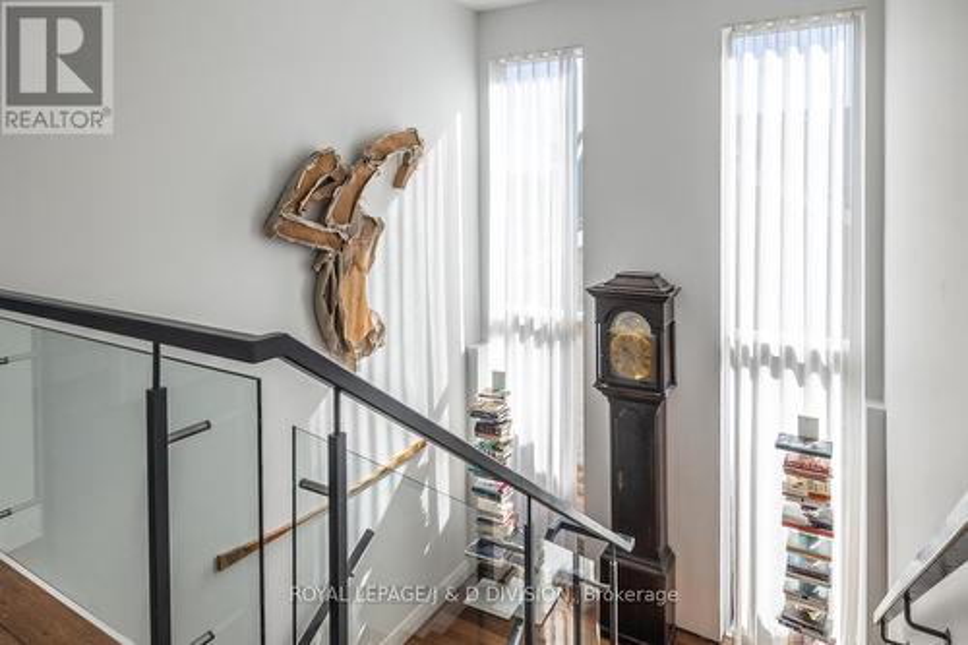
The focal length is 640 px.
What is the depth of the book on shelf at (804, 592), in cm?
295.3
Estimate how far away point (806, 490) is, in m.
2.905
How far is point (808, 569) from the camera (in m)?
2.925
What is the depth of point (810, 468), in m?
2.900
